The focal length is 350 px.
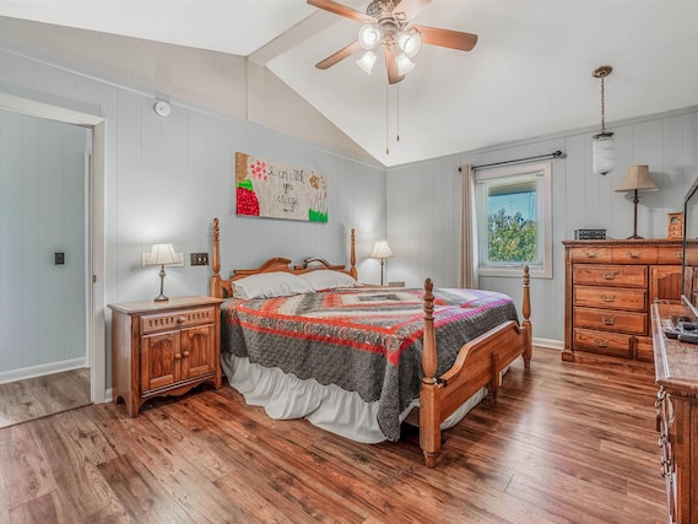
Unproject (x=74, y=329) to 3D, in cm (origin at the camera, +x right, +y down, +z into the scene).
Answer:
(-278, 68, 357)

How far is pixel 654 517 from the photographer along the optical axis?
145 cm

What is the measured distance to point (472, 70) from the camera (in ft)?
11.0

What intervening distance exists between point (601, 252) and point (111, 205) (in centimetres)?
444

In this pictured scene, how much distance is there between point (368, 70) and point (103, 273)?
2.56 m

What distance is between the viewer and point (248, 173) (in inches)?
146

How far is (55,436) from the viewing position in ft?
7.30

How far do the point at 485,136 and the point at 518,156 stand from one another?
48 cm

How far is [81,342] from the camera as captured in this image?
3624mm

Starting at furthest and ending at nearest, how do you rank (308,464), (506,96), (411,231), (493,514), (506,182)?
(411,231)
(506,182)
(506,96)
(308,464)
(493,514)

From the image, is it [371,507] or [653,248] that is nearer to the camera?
[371,507]

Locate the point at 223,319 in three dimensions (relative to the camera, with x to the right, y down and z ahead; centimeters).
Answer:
(-112, 52, 313)

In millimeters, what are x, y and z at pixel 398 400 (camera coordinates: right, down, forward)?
(268, 751, 1867)

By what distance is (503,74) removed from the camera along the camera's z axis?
331 cm

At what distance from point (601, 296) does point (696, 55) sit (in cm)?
212

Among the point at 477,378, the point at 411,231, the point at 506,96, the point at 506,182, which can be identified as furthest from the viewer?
the point at 411,231

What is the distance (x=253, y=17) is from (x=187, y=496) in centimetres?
331

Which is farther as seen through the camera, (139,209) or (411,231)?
(411,231)

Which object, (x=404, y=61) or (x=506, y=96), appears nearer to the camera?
(x=404, y=61)

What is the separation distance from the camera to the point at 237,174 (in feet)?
11.9

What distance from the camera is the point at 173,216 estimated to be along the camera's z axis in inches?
125

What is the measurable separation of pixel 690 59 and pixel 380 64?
260 centimetres

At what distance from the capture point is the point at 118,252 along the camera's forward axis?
2.84 m
